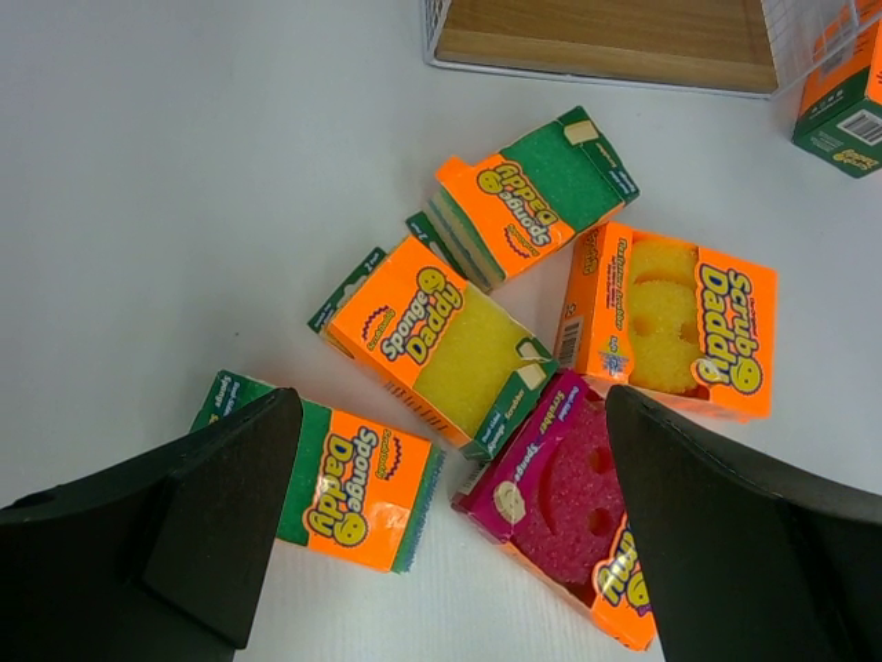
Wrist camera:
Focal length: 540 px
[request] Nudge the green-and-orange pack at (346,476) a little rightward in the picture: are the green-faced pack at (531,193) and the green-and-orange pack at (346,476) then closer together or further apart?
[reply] Closer together.
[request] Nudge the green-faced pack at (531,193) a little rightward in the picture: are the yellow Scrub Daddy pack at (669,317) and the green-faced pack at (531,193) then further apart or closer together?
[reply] Closer together.
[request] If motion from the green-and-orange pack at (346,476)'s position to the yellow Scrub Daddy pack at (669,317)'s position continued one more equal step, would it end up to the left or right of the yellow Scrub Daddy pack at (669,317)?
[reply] Right.
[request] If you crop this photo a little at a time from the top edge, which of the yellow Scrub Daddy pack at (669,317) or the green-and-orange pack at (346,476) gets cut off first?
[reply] The yellow Scrub Daddy pack.
